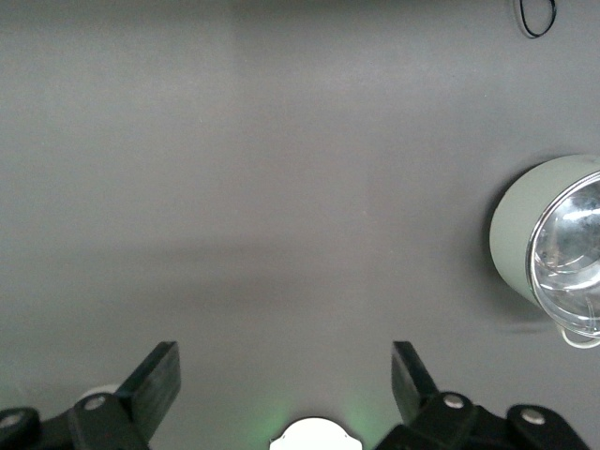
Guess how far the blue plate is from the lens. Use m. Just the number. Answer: Blue plate not visible.
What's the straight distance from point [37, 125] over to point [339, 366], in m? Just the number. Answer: 0.672
